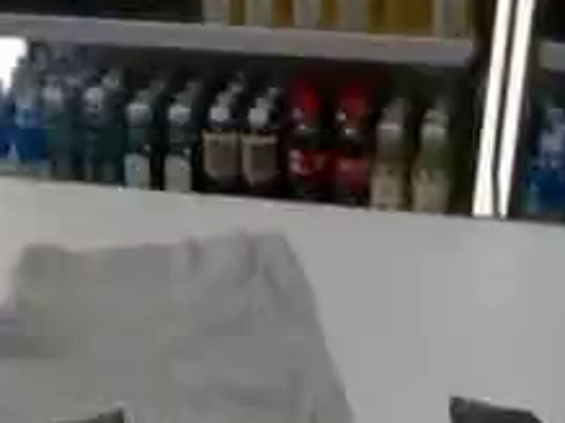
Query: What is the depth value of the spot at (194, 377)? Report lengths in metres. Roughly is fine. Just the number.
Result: 0.4
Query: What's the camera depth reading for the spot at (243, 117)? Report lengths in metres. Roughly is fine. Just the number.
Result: 1.5
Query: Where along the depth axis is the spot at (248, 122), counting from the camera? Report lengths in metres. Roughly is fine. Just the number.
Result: 1.4
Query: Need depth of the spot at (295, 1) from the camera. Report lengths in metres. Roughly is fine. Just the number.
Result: 1.3
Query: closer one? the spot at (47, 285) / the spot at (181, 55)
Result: spot at (47, 285)
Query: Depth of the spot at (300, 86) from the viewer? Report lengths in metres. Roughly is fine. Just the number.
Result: 1.5
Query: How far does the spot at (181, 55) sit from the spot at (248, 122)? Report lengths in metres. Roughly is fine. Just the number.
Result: 0.3
